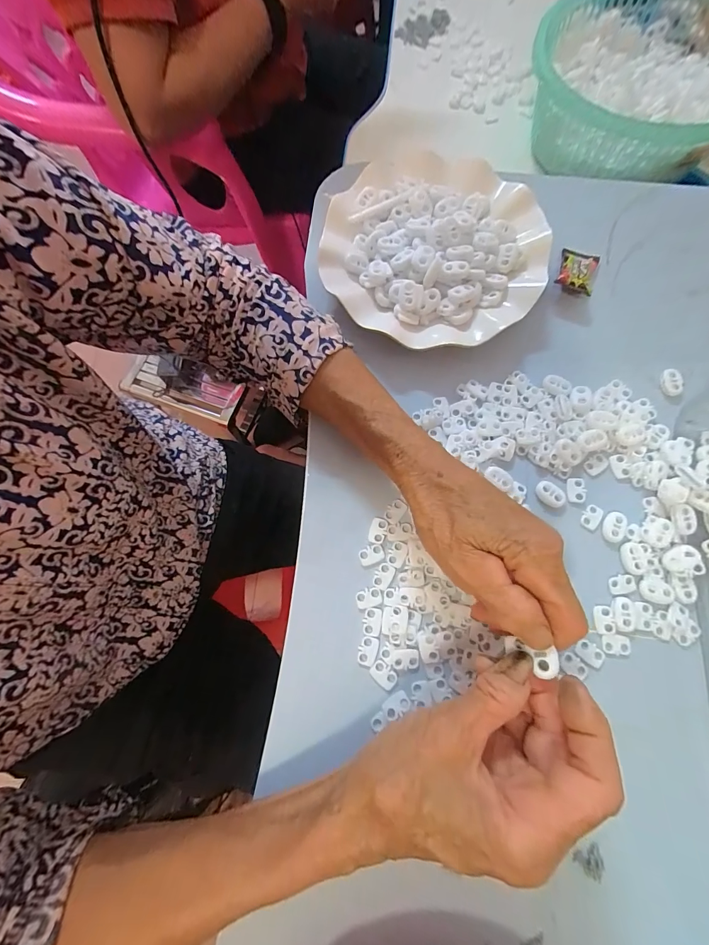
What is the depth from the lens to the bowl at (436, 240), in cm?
30.6
